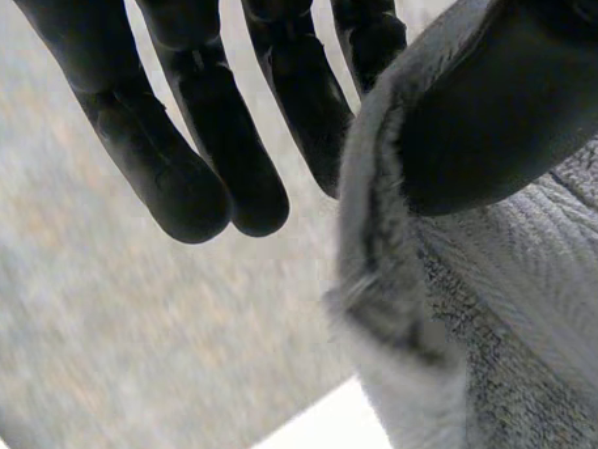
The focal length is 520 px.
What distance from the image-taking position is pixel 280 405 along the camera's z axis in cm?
72.8

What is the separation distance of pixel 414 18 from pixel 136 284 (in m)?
0.536

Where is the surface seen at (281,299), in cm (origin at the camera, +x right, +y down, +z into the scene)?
(-2.3, 10.5, 72.1)

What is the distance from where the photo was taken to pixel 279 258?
0.717 meters

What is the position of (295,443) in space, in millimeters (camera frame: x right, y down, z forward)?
(-5, 289, 669)

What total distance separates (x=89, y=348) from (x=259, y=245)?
253mm

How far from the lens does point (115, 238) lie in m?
0.670

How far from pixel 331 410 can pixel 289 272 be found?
0.198 metres

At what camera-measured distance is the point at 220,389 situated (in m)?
0.709

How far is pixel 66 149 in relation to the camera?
653 mm

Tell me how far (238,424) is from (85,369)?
0.215 m

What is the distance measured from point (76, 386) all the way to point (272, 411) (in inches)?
10.20

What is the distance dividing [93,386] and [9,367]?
0.099m

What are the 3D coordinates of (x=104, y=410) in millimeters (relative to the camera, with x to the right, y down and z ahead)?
(-252, 242, 678)

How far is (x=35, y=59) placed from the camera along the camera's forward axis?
0.641m

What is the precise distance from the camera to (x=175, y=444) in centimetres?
70.0

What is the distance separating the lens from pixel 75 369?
66.8 centimetres

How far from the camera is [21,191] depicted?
0.645 m
